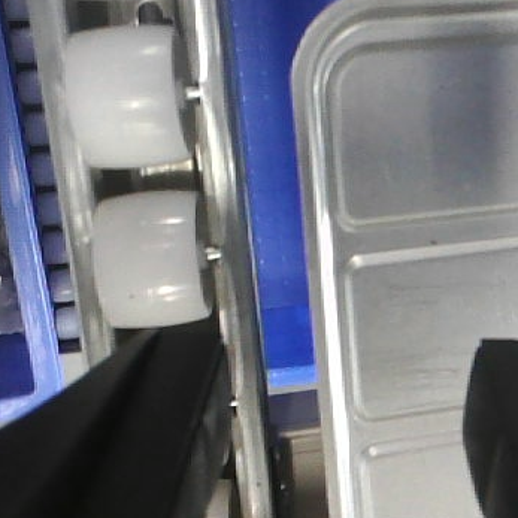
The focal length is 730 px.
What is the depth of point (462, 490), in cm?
17.7
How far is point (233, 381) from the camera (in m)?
0.181
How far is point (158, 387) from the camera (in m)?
0.099
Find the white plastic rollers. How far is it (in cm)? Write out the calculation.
Position in the image: (147, 254)
Edges: (94, 267), (200, 253)
Size in the image = √((200 − 94)² + (267 − 253)²) = 107 px
Real size ≈ 2.4 cm
Distance = focal length × real size ÷ size in the image = 730 × 2.4 ÷ 107 = 16.4 cm
